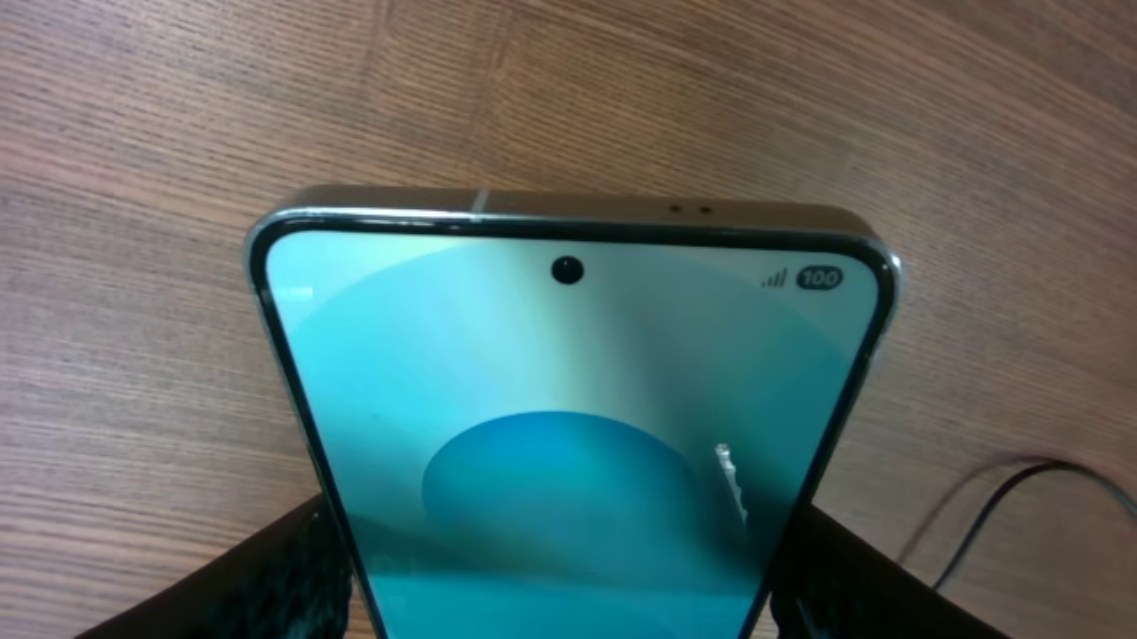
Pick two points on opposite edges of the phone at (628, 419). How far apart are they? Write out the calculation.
Actual span ≈ 7.2 cm
Edges: (297, 410), (839, 426)
Span in pixels = √((839 − 297)² + (426 − 410)²) = 542 px
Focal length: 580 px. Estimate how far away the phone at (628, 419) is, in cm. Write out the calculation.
Distance = focal length × actual span / span in pixels = 580 × 7.2 / 542 = 7.7 cm
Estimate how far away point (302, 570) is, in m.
0.08
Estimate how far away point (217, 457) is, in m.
0.23
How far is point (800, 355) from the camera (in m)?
0.07
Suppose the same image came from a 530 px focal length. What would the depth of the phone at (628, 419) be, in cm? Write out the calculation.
Distance = focal length × actual span / span in pixels = 530 × 7.2 / 542 = 7.0 cm
